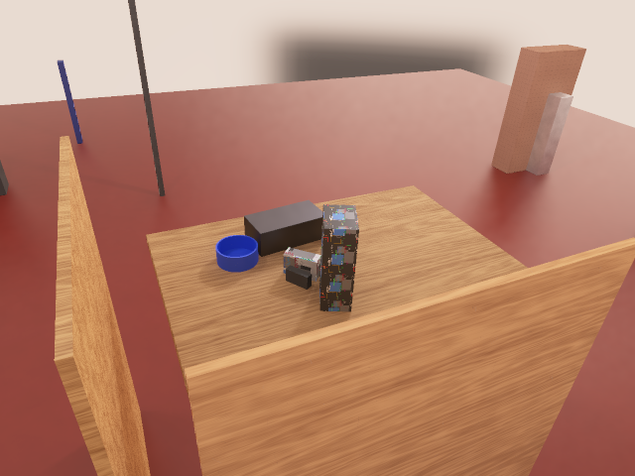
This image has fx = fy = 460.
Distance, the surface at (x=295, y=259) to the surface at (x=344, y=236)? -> 9 in
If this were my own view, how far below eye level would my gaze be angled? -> 32°
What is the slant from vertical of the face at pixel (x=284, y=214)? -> 90°
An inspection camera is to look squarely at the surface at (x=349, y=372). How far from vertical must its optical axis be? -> 90°
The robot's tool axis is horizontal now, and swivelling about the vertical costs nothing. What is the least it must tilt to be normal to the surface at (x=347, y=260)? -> 0°
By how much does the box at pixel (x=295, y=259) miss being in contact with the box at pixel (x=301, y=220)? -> 3 in
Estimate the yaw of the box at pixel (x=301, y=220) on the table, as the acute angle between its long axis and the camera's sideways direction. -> 31°
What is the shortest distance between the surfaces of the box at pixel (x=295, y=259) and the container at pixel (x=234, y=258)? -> 3 in
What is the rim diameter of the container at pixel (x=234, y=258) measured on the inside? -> 4 in
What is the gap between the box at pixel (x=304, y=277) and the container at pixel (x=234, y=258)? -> 4 in
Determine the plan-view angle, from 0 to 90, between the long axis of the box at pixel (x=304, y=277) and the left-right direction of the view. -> 33°
